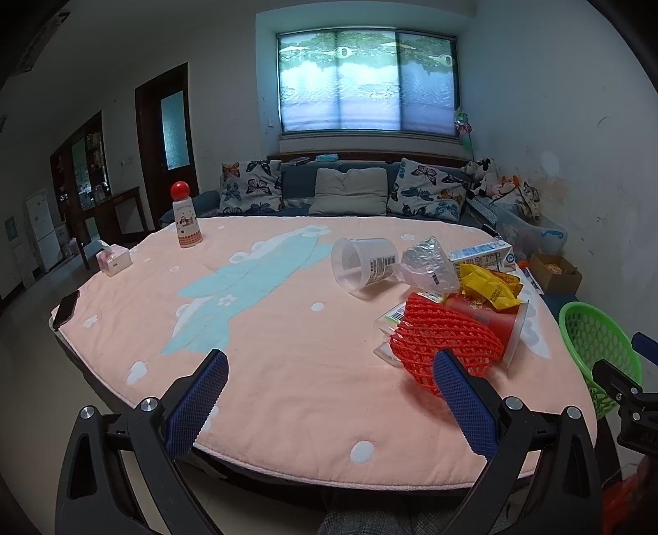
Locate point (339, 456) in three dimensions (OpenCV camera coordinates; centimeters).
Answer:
(1.1, 16.7, 19.7)

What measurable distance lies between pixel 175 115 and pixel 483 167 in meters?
3.241

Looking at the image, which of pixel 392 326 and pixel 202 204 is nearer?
pixel 392 326

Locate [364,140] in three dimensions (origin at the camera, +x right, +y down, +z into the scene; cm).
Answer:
(39.2, -149.3, 239.4)

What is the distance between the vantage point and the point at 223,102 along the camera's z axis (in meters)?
1.807

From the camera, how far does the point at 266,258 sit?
565 mm

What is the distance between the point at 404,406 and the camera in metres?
0.238

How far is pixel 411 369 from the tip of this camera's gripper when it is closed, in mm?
128

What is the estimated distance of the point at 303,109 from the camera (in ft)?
7.846

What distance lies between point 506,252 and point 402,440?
0.302m

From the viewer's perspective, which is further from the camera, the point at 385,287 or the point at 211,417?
the point at 385,287

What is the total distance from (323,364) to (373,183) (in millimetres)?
1837

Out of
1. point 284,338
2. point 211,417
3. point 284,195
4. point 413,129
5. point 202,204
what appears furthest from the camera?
point 413,129

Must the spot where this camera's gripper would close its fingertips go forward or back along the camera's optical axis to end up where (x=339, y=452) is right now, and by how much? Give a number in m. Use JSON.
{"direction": "forward", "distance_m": 0.071}

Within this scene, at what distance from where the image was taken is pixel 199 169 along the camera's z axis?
7.200ft

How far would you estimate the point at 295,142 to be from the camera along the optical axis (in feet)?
8.268

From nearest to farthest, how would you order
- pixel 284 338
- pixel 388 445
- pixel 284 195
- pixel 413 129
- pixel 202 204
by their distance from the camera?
pixel 388 445 → pixel 284 338 → pixel 202 204 → pixel 284 195 → pixel 413 129

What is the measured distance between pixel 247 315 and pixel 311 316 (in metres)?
0.105

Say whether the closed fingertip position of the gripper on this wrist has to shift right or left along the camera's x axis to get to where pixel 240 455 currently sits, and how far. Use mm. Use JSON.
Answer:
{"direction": "left", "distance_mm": 87}

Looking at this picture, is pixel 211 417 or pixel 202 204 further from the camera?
pixel 202 204

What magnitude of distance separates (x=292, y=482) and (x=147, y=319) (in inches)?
14.57

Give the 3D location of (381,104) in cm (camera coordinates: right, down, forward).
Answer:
(58.3, -192.0, 225.0)

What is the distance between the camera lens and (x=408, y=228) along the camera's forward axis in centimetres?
68.5

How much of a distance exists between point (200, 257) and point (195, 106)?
7.581 feet

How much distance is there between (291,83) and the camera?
222.6cm

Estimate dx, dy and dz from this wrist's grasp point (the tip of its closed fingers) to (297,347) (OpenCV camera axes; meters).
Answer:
(-0.040, 0.056, 0.197)

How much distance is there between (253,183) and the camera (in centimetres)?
192.4
